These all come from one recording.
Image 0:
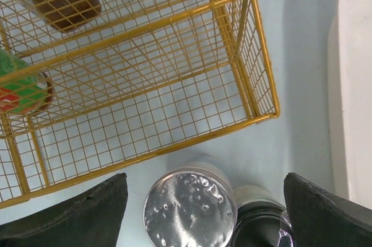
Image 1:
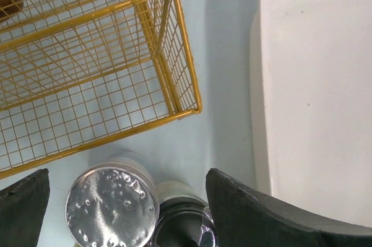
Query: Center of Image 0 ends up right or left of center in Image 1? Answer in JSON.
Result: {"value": "left"}
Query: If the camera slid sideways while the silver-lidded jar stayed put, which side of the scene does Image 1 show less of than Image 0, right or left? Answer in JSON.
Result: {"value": "left"}
